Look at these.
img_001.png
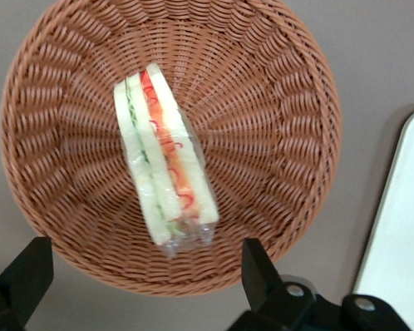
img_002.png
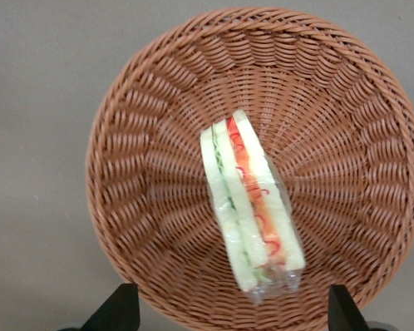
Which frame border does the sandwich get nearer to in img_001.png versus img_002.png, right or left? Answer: left
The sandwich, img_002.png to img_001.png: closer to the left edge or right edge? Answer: left edge
